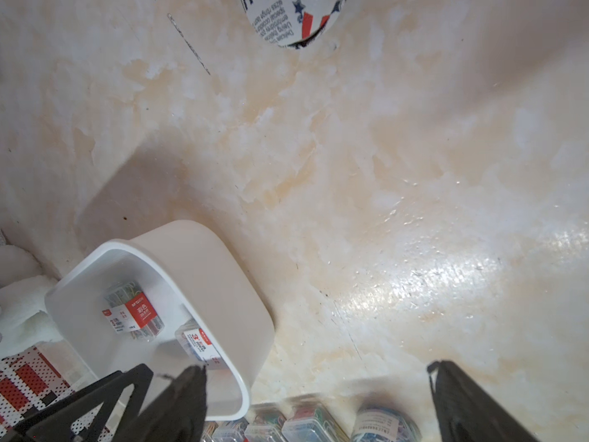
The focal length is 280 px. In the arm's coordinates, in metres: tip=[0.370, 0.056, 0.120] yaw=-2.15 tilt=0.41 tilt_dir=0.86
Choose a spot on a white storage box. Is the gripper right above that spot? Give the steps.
White storage box: pixel (184, 268)
Where the gripper would land: (384, 242)
Error right in the picture ≈ -0.129 m
Error up in the picture ≈ -0.021 m
Picture right, in the arm's axes = (cos(yaw), sin(yaw)) = (cos(-2.15), sin(-2.15)) = (-0.547, -0.837)
Picture up, in the arm's axes = (-sin(yaw), cos(yaw)) = (0.837, -0.547)
Move = error right × picture right + error up × picture up = -0.129 × (-0.547, -0.837) + (-0.021) × (0.837, -0.547) = (0.053, 0.119) m
New position = tip + move = (0.370, 0.056) + (0.053, 0.119) = (0.423, 0.175) m
Length of the move = √(0.053² + 0.119²) = 0.130 m
Lined up (within 0.02 m)? 0.130 ≥ 0.02, so no
